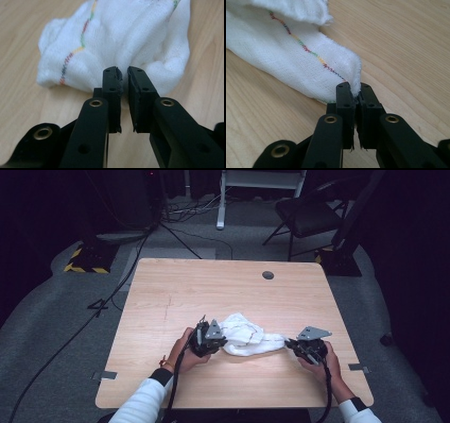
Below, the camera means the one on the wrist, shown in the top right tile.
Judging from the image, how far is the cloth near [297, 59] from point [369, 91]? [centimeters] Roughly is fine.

roughly 6 centimeters

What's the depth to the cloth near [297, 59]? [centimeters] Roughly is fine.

roughly 12 centimeters

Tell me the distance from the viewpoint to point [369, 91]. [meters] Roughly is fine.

roughly 0.09 meters

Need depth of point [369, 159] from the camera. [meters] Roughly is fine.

roughly 0.11 meters

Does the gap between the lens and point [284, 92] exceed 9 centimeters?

yes

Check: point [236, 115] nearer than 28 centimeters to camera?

yes

